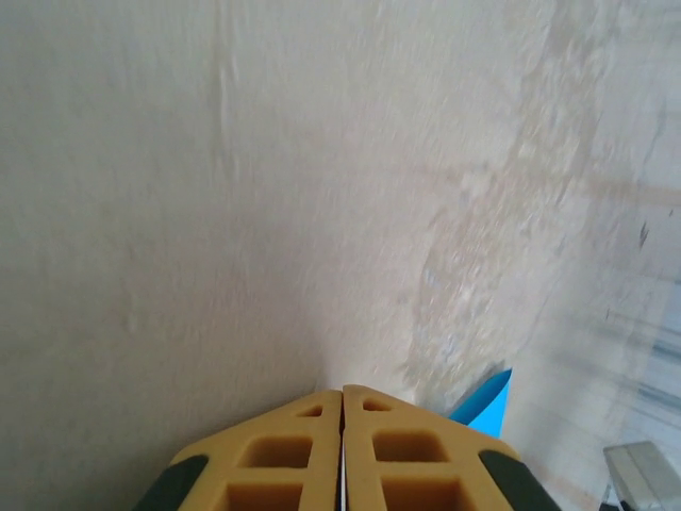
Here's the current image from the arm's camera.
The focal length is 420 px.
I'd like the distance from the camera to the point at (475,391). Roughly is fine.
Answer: 0.16 m
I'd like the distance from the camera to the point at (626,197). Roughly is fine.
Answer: 0.25 m
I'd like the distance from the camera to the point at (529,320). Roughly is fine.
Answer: 0.18 m
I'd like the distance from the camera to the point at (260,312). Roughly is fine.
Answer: 0.08 m
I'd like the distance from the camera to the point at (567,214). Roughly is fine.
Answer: 0.18 m
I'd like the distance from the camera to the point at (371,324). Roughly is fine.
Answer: 0.10 m
